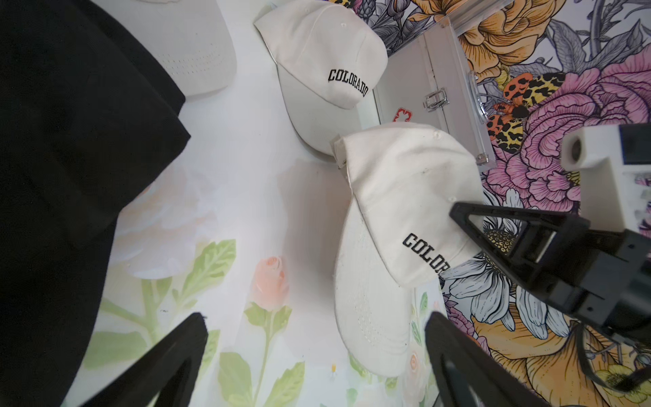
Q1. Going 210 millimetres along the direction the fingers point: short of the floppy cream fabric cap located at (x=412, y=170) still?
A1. no

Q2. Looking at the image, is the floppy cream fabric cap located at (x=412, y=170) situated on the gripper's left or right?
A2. Should be right.

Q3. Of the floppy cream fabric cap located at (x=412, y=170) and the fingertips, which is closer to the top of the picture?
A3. The floppy cream fabric cap located at (x=412, y=170) is closer to the top edge than the fingertips.

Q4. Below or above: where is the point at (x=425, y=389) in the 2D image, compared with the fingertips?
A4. In the 2D image, the point at (x=425, y=389) is below the fingertips.

